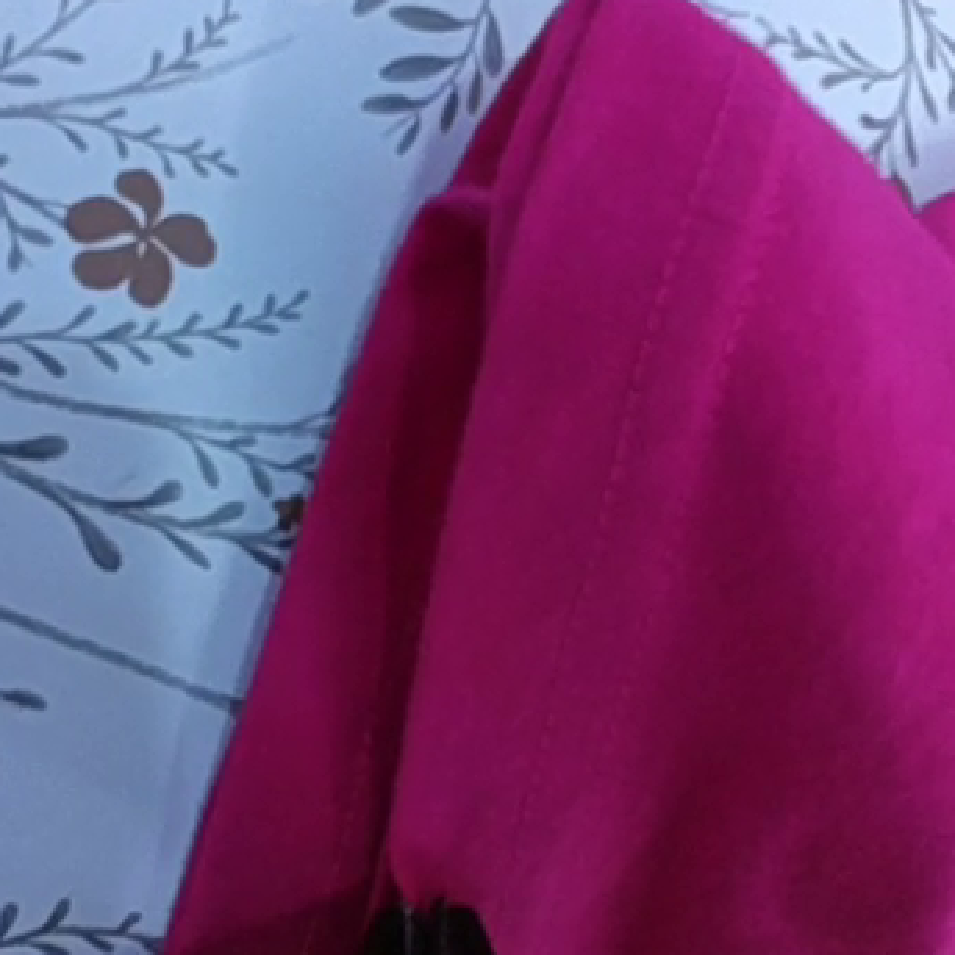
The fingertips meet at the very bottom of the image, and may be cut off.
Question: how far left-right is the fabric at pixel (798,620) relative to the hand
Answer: right by 1.3 inches

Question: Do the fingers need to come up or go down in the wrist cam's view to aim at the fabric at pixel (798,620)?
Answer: up

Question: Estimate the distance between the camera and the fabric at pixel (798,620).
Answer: 3.1 inches

